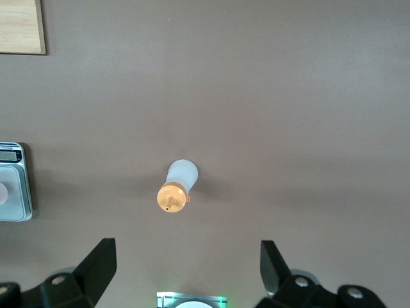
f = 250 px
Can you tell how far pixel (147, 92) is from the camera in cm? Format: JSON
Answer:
{"value_cm": 55.8}
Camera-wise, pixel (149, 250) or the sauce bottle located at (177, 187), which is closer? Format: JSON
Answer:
{"value": "sauce bottle located at (177, 187)"}
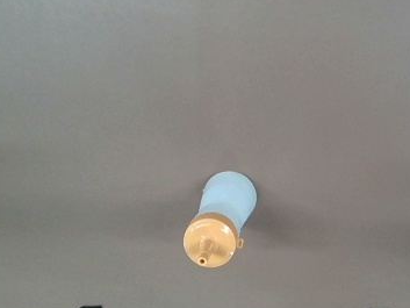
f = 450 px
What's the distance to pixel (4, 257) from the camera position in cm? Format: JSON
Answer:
{"value_cm": 68.7}
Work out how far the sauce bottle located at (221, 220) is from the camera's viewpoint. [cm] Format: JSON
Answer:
{"value_cm": 45.0}
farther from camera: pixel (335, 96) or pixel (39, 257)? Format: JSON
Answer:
{"value": "pixel (39, 257)"}
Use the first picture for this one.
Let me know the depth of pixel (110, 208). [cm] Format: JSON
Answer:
{"value_cm": 63.3}
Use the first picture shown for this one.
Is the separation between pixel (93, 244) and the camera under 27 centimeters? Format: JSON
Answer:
{"value": false}
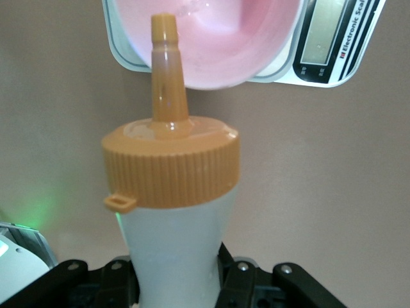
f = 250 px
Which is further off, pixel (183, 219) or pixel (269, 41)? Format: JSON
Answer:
{"value": "pixel (269, 41)"}
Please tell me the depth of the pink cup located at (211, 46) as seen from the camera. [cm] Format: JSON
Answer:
{"value_cm": 19.0}
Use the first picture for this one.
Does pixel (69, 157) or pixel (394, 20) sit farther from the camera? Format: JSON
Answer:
{"value": "pixel (69, 157)"}
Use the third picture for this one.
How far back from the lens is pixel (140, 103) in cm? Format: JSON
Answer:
{"value_cm": 26.6}
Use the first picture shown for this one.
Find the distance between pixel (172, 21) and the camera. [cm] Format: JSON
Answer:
{"value_cm": 52.0}
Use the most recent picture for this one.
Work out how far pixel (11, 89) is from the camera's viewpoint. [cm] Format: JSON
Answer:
{"value_cm": 28.3}
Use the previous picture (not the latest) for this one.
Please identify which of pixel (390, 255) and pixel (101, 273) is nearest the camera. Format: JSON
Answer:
{"value": "pixel (390, 255)"}
